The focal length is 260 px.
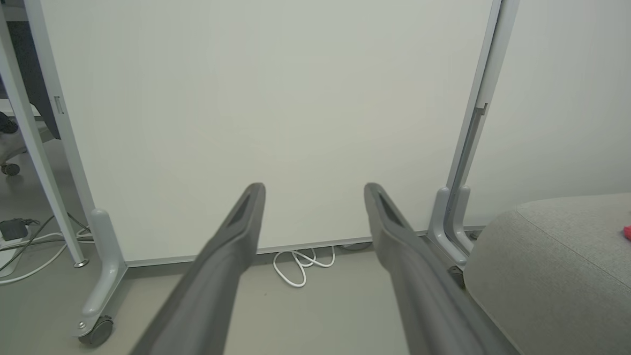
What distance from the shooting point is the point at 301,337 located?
612 mm

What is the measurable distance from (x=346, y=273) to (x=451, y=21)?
0.736m

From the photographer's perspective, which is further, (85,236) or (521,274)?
(85,236)

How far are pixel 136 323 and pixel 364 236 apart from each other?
641 millimetres

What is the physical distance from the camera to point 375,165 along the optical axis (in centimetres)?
72.7

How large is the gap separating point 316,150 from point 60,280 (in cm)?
81.9

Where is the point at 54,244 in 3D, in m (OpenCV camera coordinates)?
(-0.879, 0.227, 0.866)

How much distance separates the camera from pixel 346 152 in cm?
69.3

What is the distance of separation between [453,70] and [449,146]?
214 mm

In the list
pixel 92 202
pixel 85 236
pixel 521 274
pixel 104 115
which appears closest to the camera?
pixel 521 274

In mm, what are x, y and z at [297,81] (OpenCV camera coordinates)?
(-40, -220, 595)

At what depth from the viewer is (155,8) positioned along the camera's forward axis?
0.488m

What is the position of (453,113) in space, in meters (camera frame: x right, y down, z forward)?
(0.384, -0.179, 0.705)

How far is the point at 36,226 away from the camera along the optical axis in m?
0.896

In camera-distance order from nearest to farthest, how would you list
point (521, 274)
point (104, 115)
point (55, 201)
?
point (521, 274), point (104, 115), point (55, 201)

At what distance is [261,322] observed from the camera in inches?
25.36

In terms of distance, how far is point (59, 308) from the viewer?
0.650 meters

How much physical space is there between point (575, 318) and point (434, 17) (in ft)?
2.120

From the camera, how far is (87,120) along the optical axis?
546 mm

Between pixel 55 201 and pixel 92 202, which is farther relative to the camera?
pixel 55 201

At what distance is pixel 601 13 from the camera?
2.145 ft

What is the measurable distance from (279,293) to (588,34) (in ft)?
3.775

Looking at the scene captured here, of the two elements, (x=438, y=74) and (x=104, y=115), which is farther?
(x=438, y=74)
